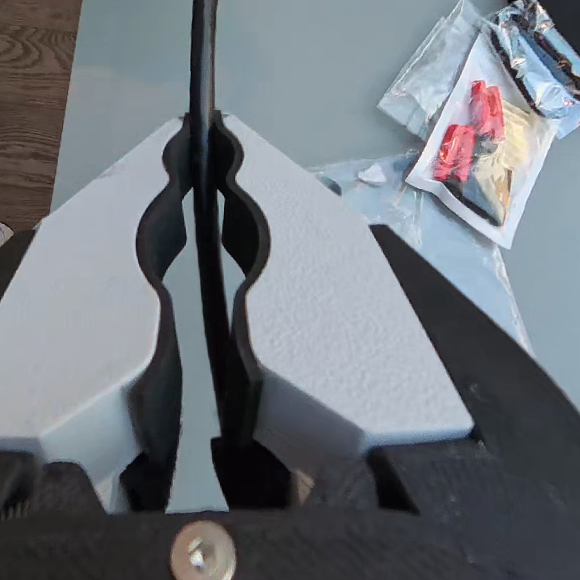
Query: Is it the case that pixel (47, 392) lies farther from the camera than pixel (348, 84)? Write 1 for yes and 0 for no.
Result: 0
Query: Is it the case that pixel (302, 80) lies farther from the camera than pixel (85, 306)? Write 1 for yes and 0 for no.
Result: 1
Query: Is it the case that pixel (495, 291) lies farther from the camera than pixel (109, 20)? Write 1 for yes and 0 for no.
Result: 1
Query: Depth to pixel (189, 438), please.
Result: About 32.5 centimeters
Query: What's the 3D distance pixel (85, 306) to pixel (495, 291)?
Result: About 32.5 centimeters
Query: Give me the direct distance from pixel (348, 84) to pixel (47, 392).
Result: About 32.1 centimeters
